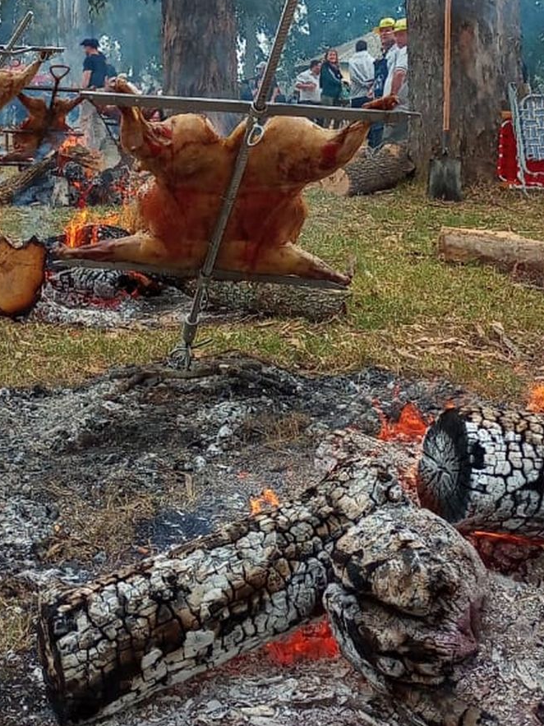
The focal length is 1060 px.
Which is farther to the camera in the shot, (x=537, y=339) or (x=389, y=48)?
(x=389, y=48)

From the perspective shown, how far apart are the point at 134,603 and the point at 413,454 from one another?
3.30 ft

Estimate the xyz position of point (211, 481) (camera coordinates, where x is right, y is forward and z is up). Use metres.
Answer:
(-0.21, 3.74, -0.41)

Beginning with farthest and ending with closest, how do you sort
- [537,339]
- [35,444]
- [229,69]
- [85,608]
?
1. [229,69]
2. [537,339]
3. [35,444]
4. [85,608]

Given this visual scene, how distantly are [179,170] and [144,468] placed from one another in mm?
1315

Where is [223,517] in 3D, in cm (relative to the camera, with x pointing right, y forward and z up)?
(-16, 345, -49)

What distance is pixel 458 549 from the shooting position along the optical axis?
2.44 meters

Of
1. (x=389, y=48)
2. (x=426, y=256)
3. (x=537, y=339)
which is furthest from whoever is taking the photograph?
(x=389, y=48)

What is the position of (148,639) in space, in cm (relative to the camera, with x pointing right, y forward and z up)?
(-28, 246, -62)

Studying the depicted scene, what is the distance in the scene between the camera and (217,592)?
252cm

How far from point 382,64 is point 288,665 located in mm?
16060

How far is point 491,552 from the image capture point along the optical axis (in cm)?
289

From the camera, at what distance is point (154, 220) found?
15.0 ft

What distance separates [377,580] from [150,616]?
53 centimetres

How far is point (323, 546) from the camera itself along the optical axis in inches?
104

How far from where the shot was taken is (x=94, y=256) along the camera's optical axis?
181 inches

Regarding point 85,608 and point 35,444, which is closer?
point 85,608

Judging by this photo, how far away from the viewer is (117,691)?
8.01 ft

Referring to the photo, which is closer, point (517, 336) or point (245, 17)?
point (517, 336)

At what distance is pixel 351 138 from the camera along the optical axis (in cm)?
425

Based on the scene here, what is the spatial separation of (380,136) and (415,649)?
1326cm

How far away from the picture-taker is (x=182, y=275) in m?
4.58

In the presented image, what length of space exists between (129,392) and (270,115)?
4.78ft
